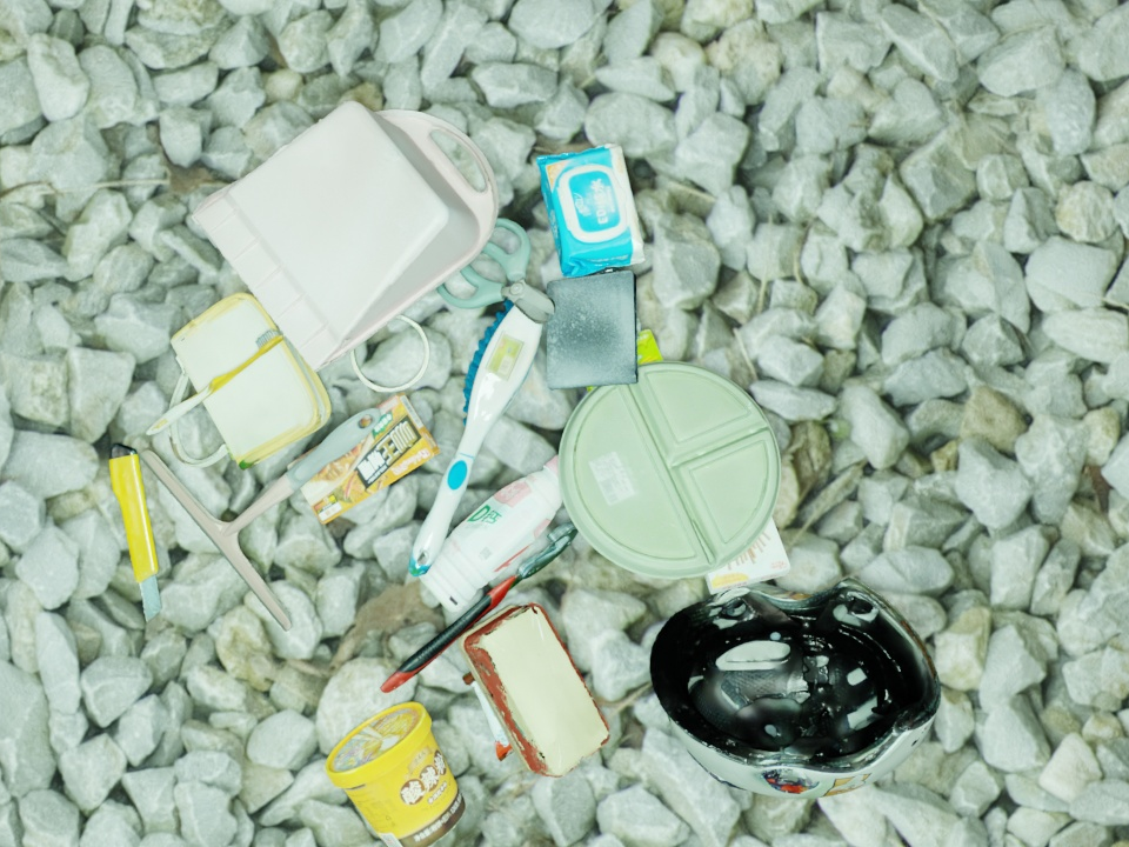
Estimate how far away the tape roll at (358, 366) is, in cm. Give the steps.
Edges: (359, 381), (426, 333)
True span across the view ≈ 8.9 cm
Span in pixels = √((426 - 359)² + (381 - 333)²) = 82 px
Focal length ≈ 1080 px
Depth = focal length × true span / span in pixels = 1080 × 8.9 / 82 = 117.2 cm
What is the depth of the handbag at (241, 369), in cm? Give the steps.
Edges: (211, 305), (293, 444)
True span across the view ≈ 17.1 cm
Span in pixels = √((293 - 211)² + (444 - 305)²) = 161 px
Depth = focal length × true span / span in pixels = 1080 × 17.1 / 161 = 114.7 cm
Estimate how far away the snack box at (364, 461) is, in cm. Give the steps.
Edges: (304, 497), (422, 421)
True span across the view ≈ 14.8 cm
Span in pixels = √((422 - 304)² + (497 - 421)²) = 140 px
Depth = focal length × true span / span in pixels = 1080 × 14.8 / 140 = 114.2 cm
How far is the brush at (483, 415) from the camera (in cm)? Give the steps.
Edges: (533, 319), (409, 569)
True span across the view ≈ 29.0 cm
Span in pixels = √((533 - 409)² + (569 - 319)²) = 279 px
Depth = focal length × true span / span in pixels = 1080 × 29.0 / 279 = 112.3 cm
